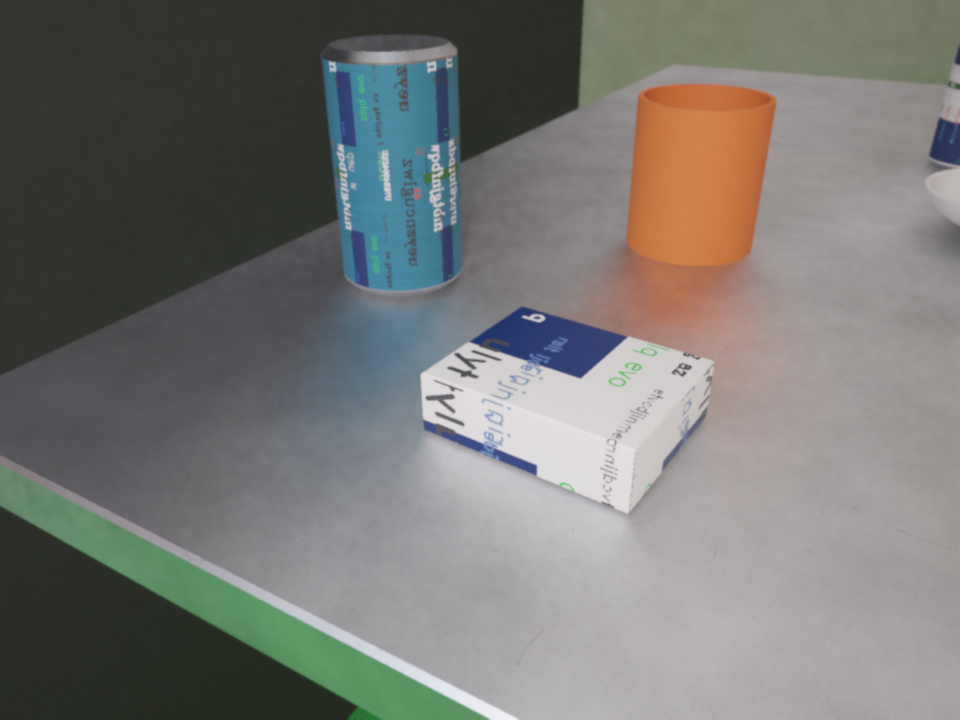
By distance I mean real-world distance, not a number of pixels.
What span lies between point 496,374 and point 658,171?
200 millimetres

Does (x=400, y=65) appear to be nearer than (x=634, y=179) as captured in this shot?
Yes

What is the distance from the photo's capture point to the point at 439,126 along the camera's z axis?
37.8 centimetres

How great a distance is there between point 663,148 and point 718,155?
1.15 inches

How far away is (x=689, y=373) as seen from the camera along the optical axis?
29.1 centimetres

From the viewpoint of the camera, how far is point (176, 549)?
0.828 ft

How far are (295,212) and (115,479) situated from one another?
1.438 ft

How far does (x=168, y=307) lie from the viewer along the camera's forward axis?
0.407 metres

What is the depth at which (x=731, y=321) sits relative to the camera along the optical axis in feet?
1.267

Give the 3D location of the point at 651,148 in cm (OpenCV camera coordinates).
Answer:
(9.4, -11.6, 43.1)

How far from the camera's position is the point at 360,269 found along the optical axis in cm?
41.1

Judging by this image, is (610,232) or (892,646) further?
(610,232)

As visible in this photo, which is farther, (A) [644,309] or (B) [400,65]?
(A) [644,309]

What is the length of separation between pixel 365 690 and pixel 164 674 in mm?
549

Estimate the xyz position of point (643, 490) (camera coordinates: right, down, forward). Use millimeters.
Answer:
(56, 45, 270)

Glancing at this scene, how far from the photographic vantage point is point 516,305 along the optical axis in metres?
0.405

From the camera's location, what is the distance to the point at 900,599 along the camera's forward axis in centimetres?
23.0
